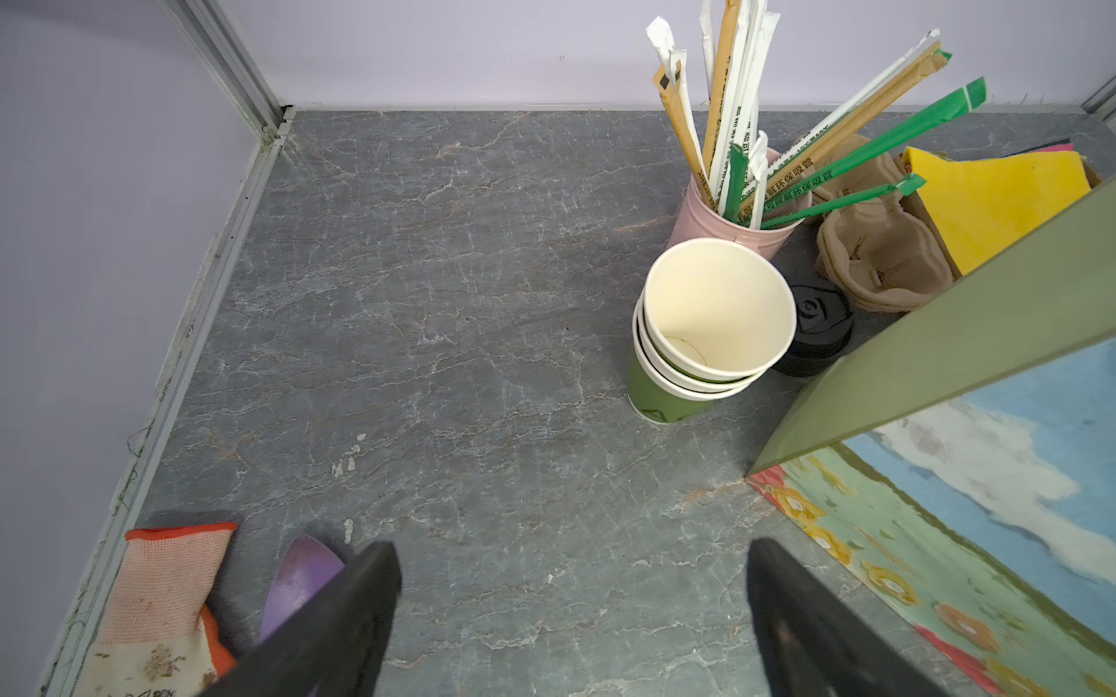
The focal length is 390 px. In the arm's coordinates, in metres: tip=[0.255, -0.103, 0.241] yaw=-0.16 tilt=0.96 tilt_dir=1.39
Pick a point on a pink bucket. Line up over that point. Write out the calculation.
Pink bucket: pixel (699, 221)
Going straight down, the gripper lands at: (549, 571)
Gap right in the picture ≈ 0.115 m
Gap up in the picture ≈ 0.229 m
Picture right, in the arm's axes = (cos(yaw), sin(yaw)) = (cos(-0.16), sin(-0.16)) = (0.987, -0.159)
Picture up, in the arm's axes = (-sin(yaw), cos(yaw)) = (0.159, 0.987)
Move = gap right × picture right + gap up × picture up = 0.115 × (0.987, -0.159) + 0.229 × (0.159, 0.987) = (0.150, 0.208) m
New position = tip + move = (0.255, -0.103) + (0.150, 0.208) = (0.405, 0.105) m
Distance to move = √(0.150² + 0.208²) = 0.256 m
Already lined up (within 0.02 m)? 0.256 ≥ 0.02, so no
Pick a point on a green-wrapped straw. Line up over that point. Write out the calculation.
Green-wrapped straw: pixel (959, 103)
Going straight down, the gripper lands at: (549, 571)
Gap right in the picture ≈ 0.236 m
Gap up in the picture ≈ 0.225 m
Picture right, in the arm's axes = (cos(yaw), sin(yaw)) = (cos(-0.16), sin(-0.16)) = (0.987, -0.159)
Picture up, in the arm's axes = (-sin(yaw), cos(yaw)) = (0.159, 0.987)
Move = gap right × picture right + gap up × picture up = 0.236 × (0.987, -0.159) + 0.225 × (0.159, 0.987) = (0.269, 0.185) m
New position = tip + move = (0.255, -0.103) + (0.269, 0.185) = (0.524, 0.082) m
Distance to move = √(0.269² + 0.185²) = 0.326 m
Already lined up (within 0.02 m)? 0.326 ≥ 0.02, so no
